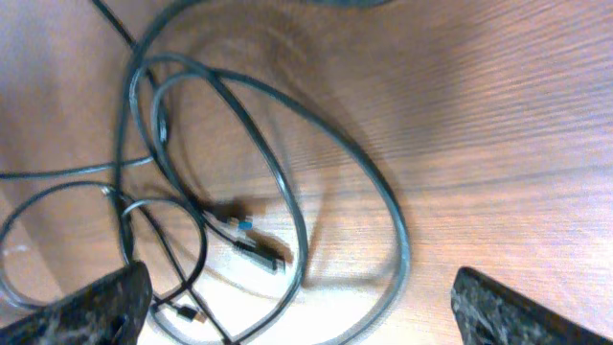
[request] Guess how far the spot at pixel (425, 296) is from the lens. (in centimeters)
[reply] approx. 16.9 centimeters
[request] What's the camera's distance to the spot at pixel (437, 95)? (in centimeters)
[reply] approx. 12.9 centimeters
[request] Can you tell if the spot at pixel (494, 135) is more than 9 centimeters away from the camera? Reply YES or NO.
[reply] YES
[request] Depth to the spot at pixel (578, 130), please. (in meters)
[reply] approx. 0.107 meters
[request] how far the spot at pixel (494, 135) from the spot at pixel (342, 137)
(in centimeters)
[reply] approx. 6.8 centimeters
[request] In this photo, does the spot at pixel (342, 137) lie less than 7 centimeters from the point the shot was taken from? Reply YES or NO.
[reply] NO
